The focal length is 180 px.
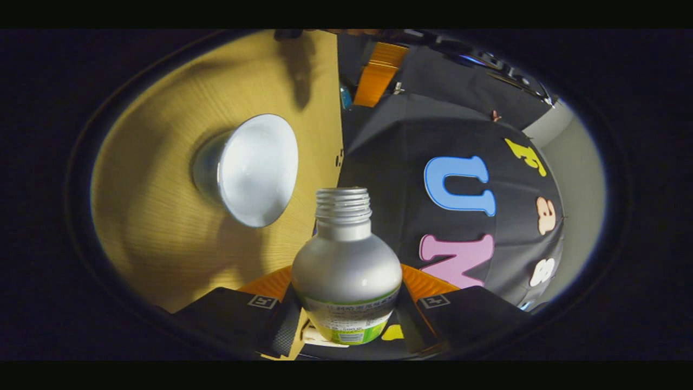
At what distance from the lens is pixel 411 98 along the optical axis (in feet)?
2.340

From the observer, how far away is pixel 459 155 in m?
0.670

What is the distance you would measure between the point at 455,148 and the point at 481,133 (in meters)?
0.207

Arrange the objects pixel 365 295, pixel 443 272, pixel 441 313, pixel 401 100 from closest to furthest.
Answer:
1. pixel 441 313
2. pixel 365 295
3. pixel 443 272
4. pixel 401 100

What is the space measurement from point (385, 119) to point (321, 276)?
0.926 metres

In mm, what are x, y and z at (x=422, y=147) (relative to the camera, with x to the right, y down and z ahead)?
(381, -348, 728)

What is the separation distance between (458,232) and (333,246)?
0.714 meters

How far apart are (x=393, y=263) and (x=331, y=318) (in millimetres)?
53

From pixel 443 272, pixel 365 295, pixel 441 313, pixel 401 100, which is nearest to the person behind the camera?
pixel 441 313

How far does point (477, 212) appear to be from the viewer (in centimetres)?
58.8

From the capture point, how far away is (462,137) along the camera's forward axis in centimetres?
65.0

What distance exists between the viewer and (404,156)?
76.0cm

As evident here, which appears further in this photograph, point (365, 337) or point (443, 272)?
point (443, 272)

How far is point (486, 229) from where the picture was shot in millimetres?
572

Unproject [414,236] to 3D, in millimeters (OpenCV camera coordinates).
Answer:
(281, 105, 636)

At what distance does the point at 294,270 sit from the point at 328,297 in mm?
28

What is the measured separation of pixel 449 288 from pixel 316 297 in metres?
0.080

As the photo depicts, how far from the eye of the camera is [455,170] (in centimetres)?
66.5

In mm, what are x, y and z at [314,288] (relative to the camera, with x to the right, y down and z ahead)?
(-14, 46, 85)

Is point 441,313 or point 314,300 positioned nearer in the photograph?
point 441,313

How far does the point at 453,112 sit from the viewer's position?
25.13 inches

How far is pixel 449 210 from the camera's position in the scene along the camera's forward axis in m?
0.630

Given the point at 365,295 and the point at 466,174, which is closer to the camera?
the point at 365,295
